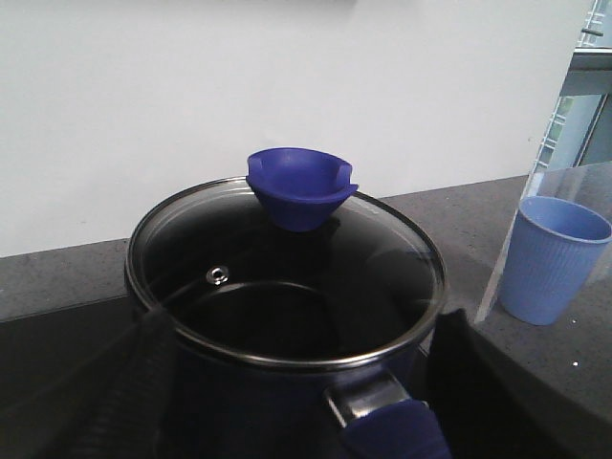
[request] If the gripper's fingertips can travel only 20 cm, is the cup out of reach?
[reply] yes
[request] From the camera's viewpoint, does the cup sit closer or farther than the pot at pixel (262,370)?
[reply] farther
[request] In the wrist camera image, does the pot at pixel (262,370) need to be moved right or left to be at the cup?
[reply] right
